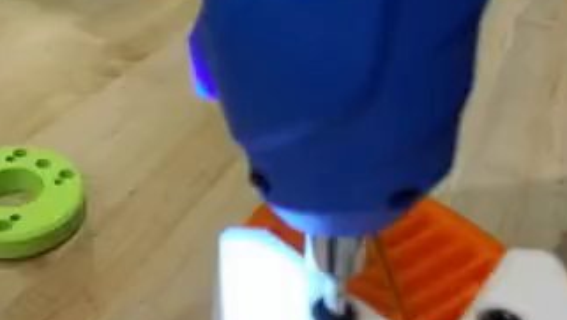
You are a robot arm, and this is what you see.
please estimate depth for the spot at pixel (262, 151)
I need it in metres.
Looks like 0.12 m.

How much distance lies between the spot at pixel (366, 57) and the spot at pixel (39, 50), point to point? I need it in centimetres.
The distance is about 51 cm.

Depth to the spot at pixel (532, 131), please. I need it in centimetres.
Somewhere near 57 cm.

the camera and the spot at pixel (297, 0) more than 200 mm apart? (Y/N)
N

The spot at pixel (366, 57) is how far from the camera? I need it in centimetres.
Roughly 10 cm from the viewpoint.

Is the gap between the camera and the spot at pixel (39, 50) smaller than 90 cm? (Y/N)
Y

